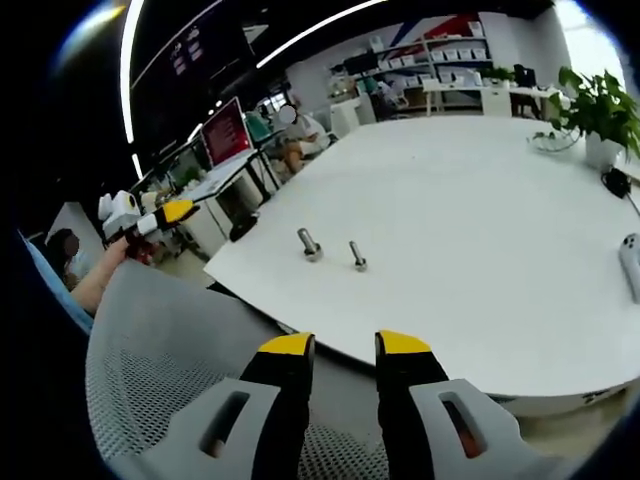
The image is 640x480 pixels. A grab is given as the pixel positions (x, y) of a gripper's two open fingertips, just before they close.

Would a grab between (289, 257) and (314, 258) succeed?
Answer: No

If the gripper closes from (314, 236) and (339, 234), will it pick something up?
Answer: No

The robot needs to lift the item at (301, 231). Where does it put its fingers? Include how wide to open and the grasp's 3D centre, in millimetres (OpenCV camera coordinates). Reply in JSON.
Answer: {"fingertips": [[294, 251], [323, 237]], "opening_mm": 64, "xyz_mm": [-52, 8, 421]}

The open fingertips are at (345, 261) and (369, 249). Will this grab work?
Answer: Yes

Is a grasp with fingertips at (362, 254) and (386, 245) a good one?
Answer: No

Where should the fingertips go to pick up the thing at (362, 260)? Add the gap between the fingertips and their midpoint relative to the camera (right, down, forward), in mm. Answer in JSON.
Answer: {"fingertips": [[349, 262], [371, 255]], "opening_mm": 40, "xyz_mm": [44, 32, 366]}

